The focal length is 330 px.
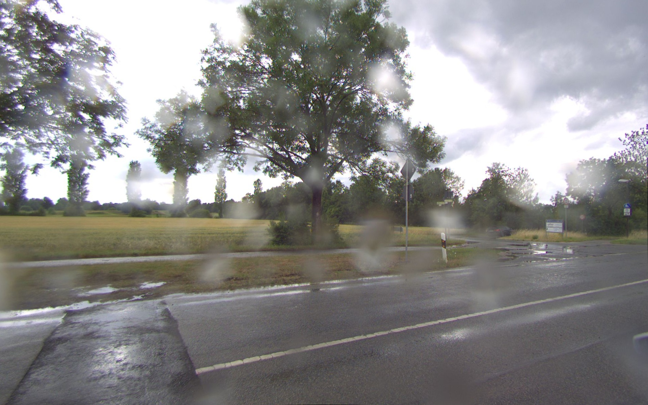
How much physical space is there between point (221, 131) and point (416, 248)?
10218mm

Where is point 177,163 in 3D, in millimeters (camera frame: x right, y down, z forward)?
(-6168, -1669, 13770)

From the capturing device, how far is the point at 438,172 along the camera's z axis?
6661cm

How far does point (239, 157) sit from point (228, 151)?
0.75 m

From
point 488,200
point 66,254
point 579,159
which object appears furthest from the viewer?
point 579,159

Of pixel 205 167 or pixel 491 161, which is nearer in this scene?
pixel 205 167

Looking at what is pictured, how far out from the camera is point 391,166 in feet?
76.0

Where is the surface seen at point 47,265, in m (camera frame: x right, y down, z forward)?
(-6.80, 1.41, 8.09)

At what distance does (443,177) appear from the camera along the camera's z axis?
61.7m

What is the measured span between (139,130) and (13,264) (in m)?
8.79

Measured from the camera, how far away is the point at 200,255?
10.2 meters

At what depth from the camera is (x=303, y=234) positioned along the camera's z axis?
57.5ft

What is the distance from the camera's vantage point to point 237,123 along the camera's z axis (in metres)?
13.8

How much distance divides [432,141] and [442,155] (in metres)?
1.32

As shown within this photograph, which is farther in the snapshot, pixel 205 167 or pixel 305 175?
pixel 205 167

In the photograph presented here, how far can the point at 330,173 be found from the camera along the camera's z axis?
57.6 feet

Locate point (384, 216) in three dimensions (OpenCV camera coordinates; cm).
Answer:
(1387, 256, 7954)

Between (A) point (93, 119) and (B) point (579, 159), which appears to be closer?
(A) point (93, 119)

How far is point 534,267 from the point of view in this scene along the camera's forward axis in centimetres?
931

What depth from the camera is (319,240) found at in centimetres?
1745

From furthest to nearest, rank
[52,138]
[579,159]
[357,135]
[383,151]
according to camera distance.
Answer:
1. [579,159]
2. [383,151]
3. [357,135]
4. [52,138]

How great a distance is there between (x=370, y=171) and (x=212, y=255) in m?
13.9

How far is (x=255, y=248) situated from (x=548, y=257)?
11.2 m
